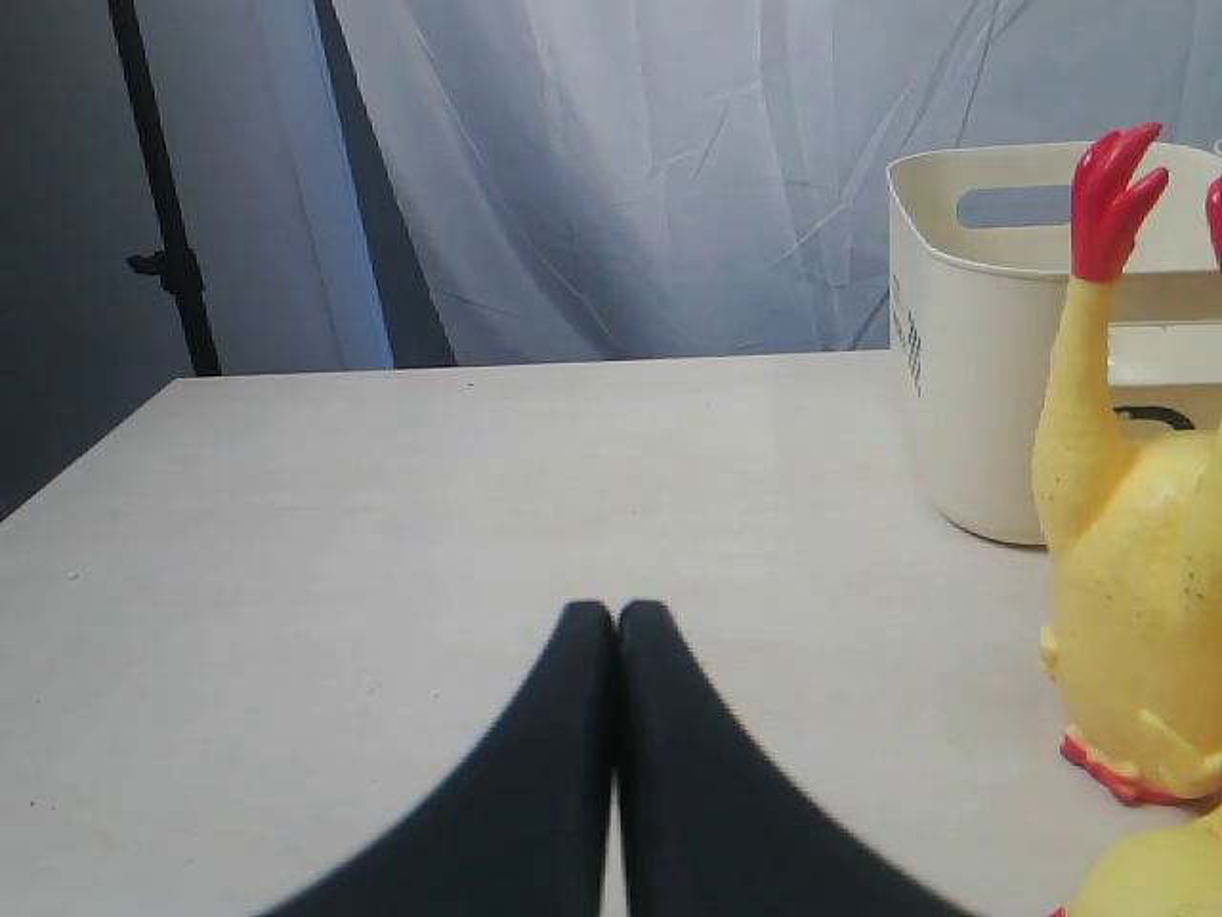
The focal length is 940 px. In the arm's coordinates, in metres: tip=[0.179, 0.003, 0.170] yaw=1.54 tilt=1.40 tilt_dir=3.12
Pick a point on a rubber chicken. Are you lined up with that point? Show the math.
Rubber chicken: pixel (1131, 511)
Spot straight below the gripper: below the image
Offset right in the image ~ 0.154 m
Offset up in the image ~ 0.148 m
Image right, in the arm's axes = (cos(yaw), sin(yaw)) = (cos(1.54), sin(1.54)) = (0.031, 1.000)
Image up, in the arm's axes = (-sin(yaw), cos(yaw)) = (-1.000, 0.031)
Move = offset right * image right + offset up * image up = 0.154 * (0.031, 1.000) + 0.148 * (-1.000, 0.031) = (-0.143, 0.159) m
New position = tip + move = (0.179, 0.003) + (-0.143, 0.159) = (0.036, 0.162) m
Length of the move = sqrt((-0.143)**2 + 0.159**2) = 0.214 m
Lined up (within 0.02 m)? 0.214 >= 0.02, so no
